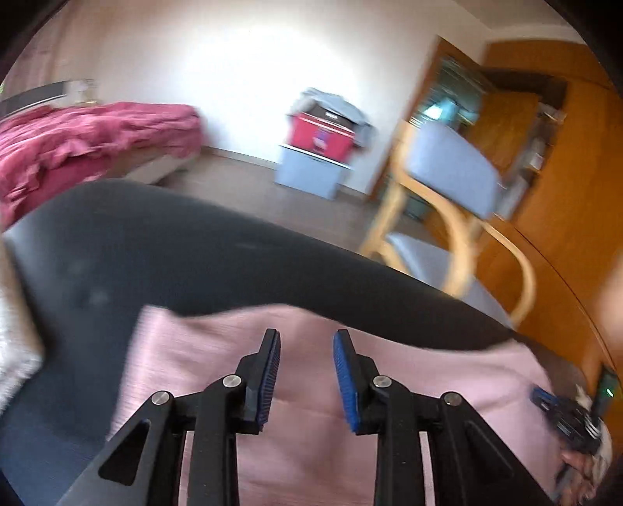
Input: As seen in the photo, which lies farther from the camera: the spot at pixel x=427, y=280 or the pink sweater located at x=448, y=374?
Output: the spot at pixel x=427, y=280
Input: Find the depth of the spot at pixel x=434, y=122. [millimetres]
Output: 555 mm
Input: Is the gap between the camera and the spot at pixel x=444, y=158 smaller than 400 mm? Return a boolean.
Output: false
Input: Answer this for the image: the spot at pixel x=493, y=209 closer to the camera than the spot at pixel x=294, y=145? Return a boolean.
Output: true
